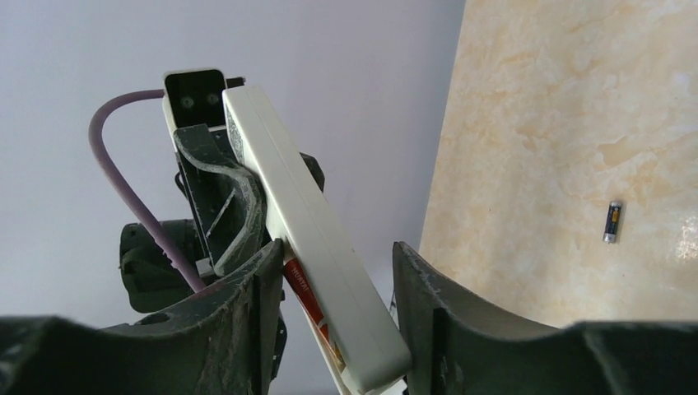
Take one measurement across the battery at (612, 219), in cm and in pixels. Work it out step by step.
True size ≈ 4.3 cm
Edges: (608, 243), (616, 201)
Size in pixels = √((616 - 608)² + (243 - 201)²) = 43 px
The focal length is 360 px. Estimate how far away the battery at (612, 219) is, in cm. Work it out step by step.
Distance = focal length × true size / size in pixels = 360 × 4.3 / 43 = 36.0 cm
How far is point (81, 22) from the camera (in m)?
0.50
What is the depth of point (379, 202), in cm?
70.2
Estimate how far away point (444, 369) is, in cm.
7.1
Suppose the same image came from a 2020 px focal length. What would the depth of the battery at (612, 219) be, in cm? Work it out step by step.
Distance = focal length × true size / size in pixels = 2020 × 4.3 / 43 = 202.0 cm
